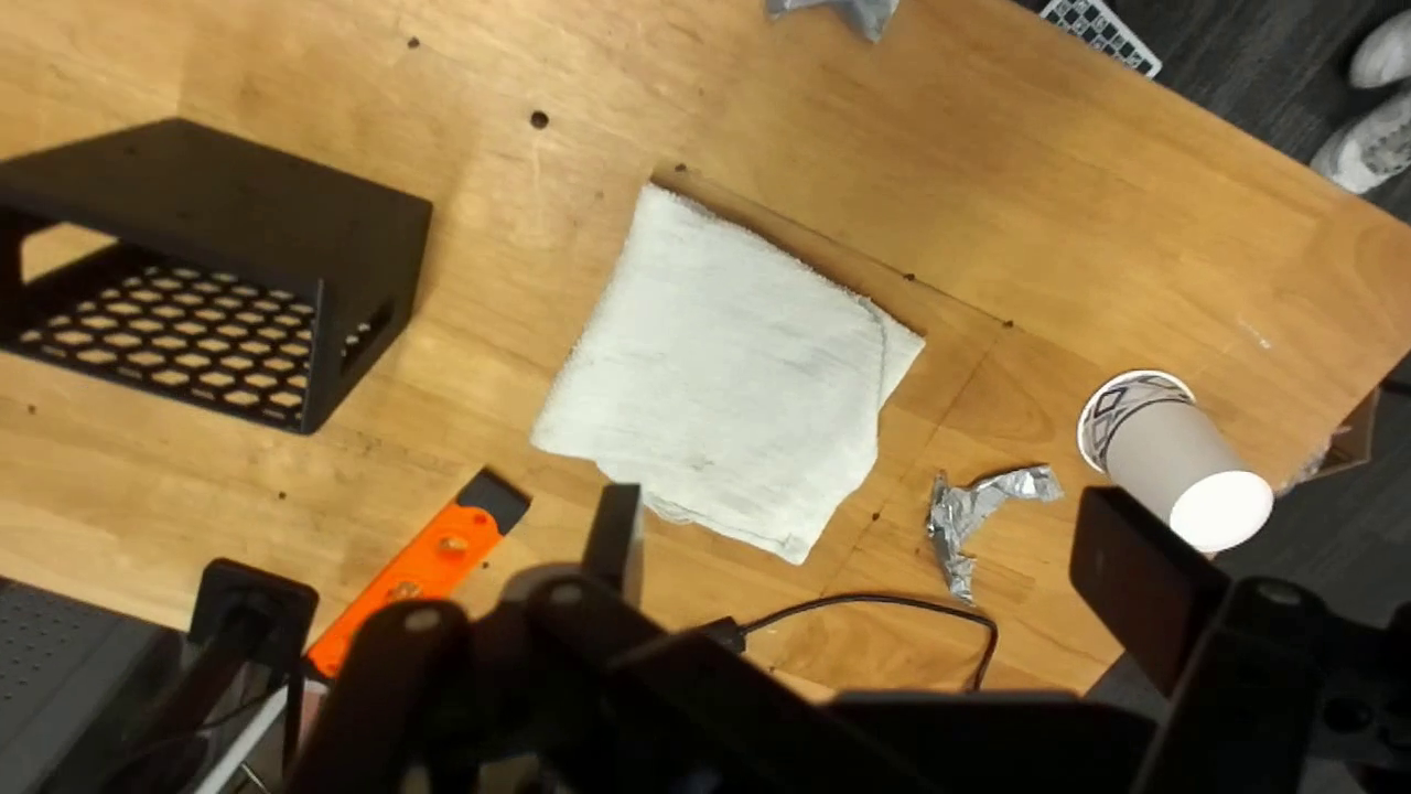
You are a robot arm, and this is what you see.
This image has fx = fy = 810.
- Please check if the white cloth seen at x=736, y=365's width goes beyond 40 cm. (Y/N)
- N.
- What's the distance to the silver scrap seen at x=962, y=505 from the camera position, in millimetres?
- Approximately 528 mm.
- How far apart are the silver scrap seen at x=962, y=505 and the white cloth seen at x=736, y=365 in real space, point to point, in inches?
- Approximately 7 in.
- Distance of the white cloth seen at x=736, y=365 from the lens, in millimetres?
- Approximately 470 mm.
